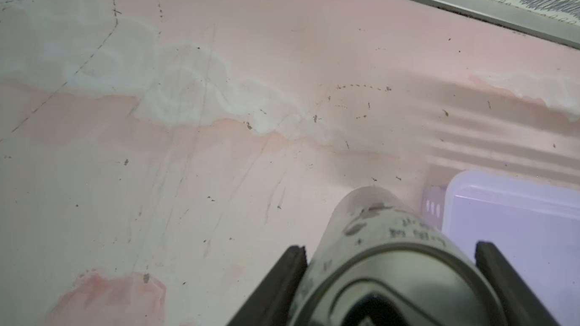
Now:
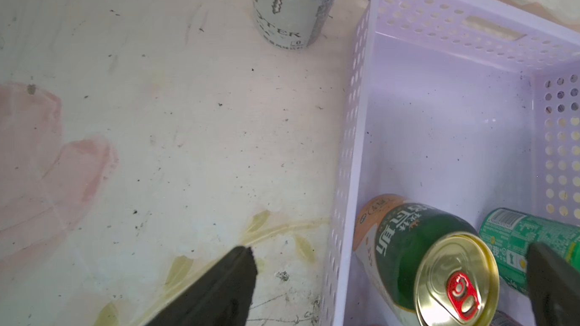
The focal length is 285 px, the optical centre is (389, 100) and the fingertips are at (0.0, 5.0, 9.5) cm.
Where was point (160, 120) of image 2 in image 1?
[239, 304]
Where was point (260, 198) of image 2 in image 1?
out of view
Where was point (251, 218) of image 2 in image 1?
out of view
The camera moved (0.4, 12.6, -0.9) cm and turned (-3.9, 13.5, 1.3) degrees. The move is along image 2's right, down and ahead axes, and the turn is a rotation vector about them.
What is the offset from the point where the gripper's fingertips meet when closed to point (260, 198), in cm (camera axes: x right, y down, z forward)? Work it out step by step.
In image 1: out of view, so can't triangulate
Estimated depth ≈ 22.7 cm
Right of the camera ≈ -10.3 cm
Down from the camera ≈ 7.3 cm
Offset = (right, down, depth) − fingertips = (-10.3, 7.3, 22.7) − (0.0, 5.0, 9.5) = (-10.3, 2.3, 13.2) cm
Between the fingers? no
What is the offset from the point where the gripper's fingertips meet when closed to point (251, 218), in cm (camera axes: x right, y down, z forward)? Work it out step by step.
In image 1: out of view, so can't triangulate
Estimated depth ≈ 22.2 cm
Right of the camera ≈ -10.8 cm
Down from the camera ≈ 8.6 cm
Offset = (right, down, depth) − fingertips = (-10.8, 8.6, 22.2) − (0.0, 5.0, 9.5) = (-10.8, 3.6, 12.7) cm
Between the fingers? no
